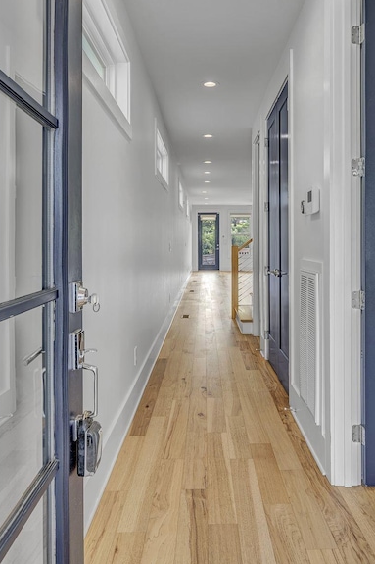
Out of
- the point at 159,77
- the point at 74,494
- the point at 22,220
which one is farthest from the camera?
the point at 159,77

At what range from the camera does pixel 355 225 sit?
2.06 m

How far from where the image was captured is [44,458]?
3.17 ft

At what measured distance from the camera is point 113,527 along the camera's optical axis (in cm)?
191

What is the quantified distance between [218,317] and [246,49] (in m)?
4.32

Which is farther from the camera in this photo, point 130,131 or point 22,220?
point 130,131

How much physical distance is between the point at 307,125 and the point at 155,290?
241 centimetres

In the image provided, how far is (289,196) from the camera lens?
3114 millimetres

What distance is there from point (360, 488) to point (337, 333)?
661 mm

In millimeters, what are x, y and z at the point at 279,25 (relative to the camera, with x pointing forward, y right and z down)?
(2919, 585, -1635)

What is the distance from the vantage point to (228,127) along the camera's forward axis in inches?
225

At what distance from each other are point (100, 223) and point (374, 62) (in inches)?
53.4

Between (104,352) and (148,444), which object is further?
(148,444)

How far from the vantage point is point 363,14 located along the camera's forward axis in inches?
76.8

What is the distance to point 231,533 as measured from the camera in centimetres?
184

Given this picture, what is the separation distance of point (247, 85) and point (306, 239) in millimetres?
2127

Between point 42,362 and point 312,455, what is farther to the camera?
point 312,455

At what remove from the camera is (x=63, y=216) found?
96 cm

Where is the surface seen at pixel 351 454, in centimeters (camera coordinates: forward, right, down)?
(214, 72, 74)

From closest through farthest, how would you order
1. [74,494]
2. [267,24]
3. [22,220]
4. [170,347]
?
[22,220], [74,494], [267,24], [170,347]

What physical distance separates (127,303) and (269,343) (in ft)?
6.20

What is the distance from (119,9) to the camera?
252 centimetres

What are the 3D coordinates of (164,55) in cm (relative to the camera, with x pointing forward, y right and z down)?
(346, -17, -168)
